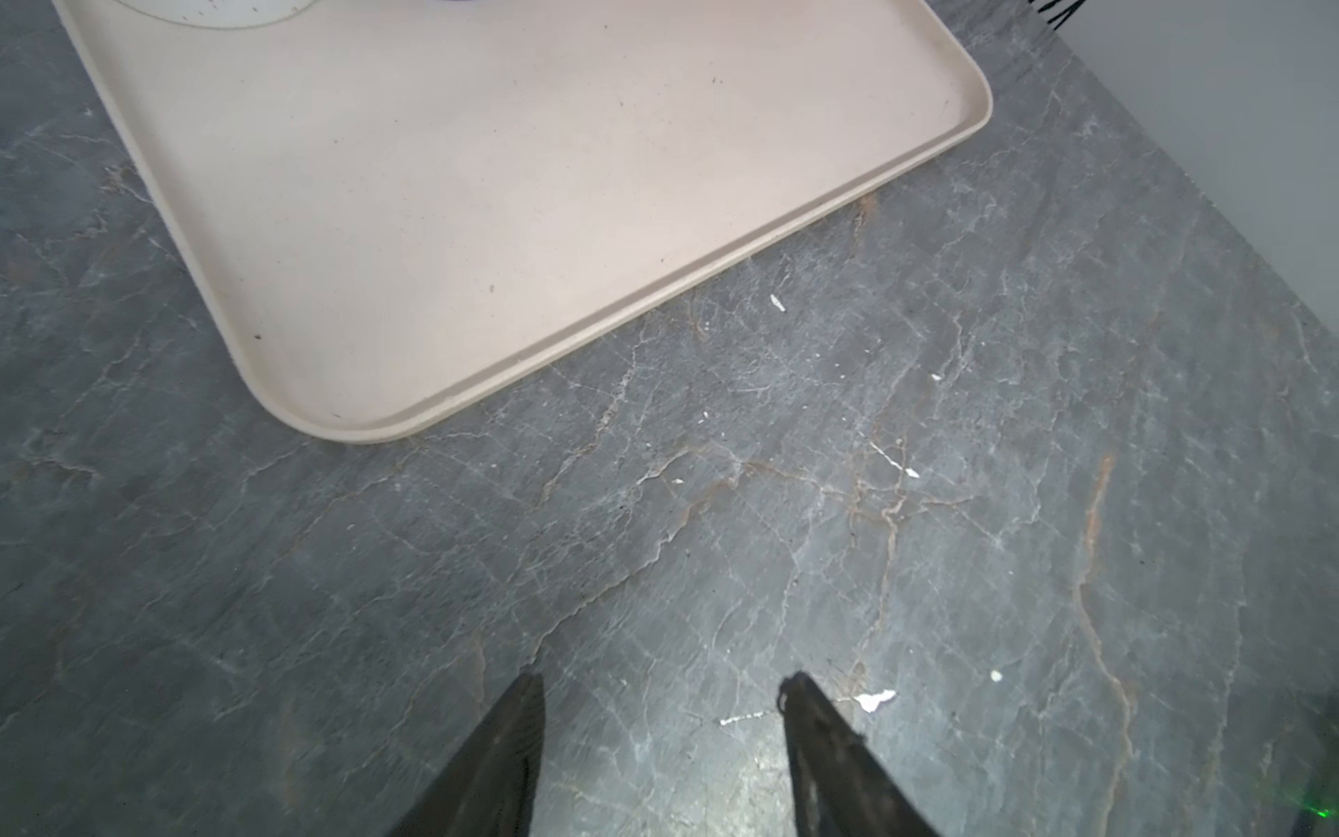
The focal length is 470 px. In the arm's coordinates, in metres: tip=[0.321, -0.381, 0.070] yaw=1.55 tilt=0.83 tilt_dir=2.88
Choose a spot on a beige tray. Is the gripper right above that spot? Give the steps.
Beige tray: at (439, 184)
Spot straight below the gripper: (611, 661)
Offset right in the picture ≈ -0.073 m
Offset up in the picture ≈ 0.161 m
Picture right, in the arm's axes = (cos(yaw), sin(yaw)) = (cos(1.55), sin(1.55)) = (0.021, 1.000)
Picture up, in the arm's axes = (-sin(yaw), cos(yaw)) = (-1.000, 0.021)
Move = offset right · picture right + offset up · picture up = -0.073 · (0.021, 1.000) + 0.161 · (-1.000, 0.021) = (-0.163, -0.070) m
Target = tip + move = (0.321, -0.381) + (-0.163, -0.070) = (0.158, -0.451) m
Distance to move = √((-0.163)² + (-0.070)²) = 0.177 m
Lined up (within 0.02 m)? 0.177 ≥ 0.02, so no
